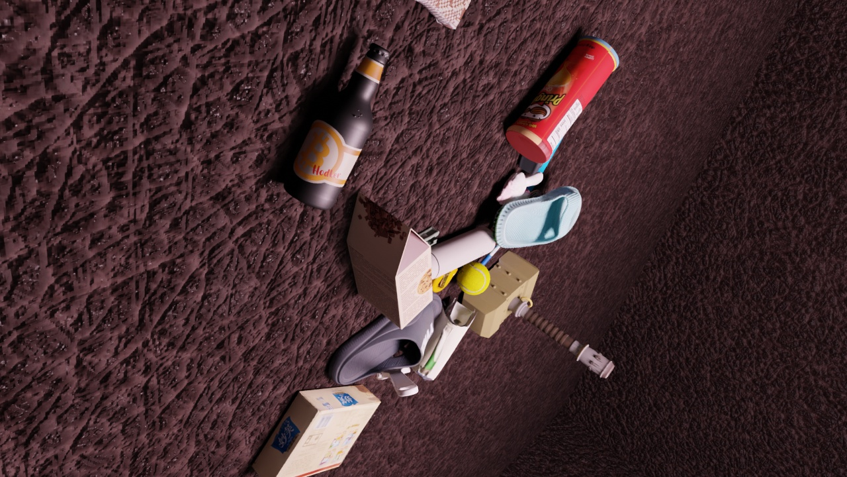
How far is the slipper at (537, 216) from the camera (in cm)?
117.5
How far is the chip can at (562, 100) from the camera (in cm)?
103.1
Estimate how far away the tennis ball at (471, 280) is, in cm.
119.7
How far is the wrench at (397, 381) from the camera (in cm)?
104.7
